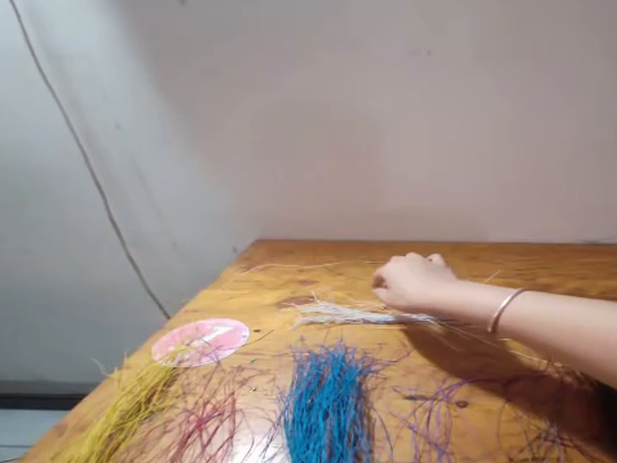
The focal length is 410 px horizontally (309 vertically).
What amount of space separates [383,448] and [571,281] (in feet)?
1.418

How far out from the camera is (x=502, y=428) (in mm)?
323

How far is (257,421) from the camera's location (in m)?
0.397

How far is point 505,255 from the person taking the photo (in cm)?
66.8

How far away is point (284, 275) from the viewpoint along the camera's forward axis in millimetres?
697

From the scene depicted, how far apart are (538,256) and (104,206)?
0.800 metres

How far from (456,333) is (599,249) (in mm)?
430

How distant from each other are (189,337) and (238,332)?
59 mm

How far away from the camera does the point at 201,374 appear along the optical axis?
1.570 ft

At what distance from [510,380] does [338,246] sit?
18.95 inches

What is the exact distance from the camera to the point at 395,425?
0.356 metres

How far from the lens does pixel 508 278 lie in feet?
1.928

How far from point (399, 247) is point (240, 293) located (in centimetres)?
30.7

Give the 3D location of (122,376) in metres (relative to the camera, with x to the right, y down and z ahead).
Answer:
(-0.191, 0.209, 0.488)

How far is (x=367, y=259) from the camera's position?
2.380ft

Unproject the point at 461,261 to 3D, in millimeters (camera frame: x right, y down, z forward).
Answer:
(259, 68, 661)

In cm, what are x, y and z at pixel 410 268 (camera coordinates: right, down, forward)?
(11.0, 5.3, 43.0)

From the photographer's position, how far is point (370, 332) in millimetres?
497
